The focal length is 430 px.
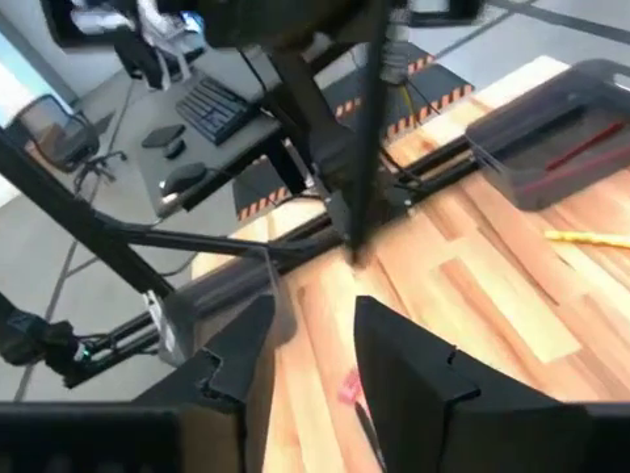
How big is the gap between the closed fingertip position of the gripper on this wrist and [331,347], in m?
0.48

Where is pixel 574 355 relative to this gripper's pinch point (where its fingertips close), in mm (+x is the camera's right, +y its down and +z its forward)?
(257, 100, 336)

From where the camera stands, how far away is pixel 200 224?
105.03 inches

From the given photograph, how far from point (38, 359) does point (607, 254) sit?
0.85 meters

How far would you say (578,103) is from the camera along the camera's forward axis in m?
0.65

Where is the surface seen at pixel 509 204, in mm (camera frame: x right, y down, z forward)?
(266, -44, 609)

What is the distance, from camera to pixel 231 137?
103.1 cm

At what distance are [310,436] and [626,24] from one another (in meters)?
2.56

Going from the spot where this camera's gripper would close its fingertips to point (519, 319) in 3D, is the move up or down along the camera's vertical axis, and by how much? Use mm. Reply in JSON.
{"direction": "down", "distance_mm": 74}

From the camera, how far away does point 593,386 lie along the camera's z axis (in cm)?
41.9

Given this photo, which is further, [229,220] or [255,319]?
[229,220]

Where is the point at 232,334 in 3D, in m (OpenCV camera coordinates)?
(-0.016, 0.019, 0.080)

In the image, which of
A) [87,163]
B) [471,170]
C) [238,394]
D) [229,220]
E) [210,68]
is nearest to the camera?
[238,394]

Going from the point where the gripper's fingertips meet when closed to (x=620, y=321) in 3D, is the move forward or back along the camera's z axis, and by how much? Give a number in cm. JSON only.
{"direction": "forward", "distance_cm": 33.9}

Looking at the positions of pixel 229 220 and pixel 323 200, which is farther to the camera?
pixel 229 220

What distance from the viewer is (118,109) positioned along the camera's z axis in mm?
4680

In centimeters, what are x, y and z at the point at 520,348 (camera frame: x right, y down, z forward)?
(21.7, 12.0, 47.1)

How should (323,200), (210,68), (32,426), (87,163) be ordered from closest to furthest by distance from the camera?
(32,426) → (323,200) → (210,68) → (87,163)

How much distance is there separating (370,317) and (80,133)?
460.7 cm

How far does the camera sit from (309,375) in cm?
56.0

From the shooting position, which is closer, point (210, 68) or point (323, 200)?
point (323, 200)

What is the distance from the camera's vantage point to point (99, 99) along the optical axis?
15.889ft

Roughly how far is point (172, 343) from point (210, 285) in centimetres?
12.8

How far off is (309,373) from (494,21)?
9.510 feet

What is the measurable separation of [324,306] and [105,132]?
4628 mm

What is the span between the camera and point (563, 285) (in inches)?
19.63

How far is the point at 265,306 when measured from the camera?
9.8cm
